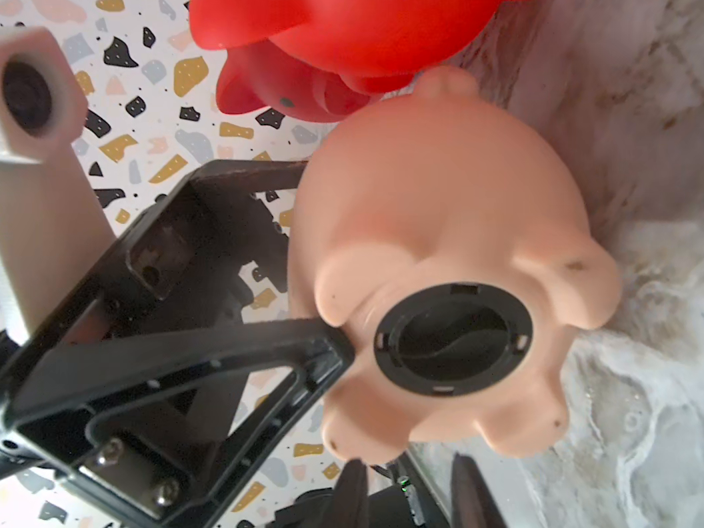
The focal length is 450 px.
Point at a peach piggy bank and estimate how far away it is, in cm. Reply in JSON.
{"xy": [447, 255], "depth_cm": 10.6}
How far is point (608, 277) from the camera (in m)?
0.108
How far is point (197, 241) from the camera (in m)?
0.192
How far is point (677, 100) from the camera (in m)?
0.115
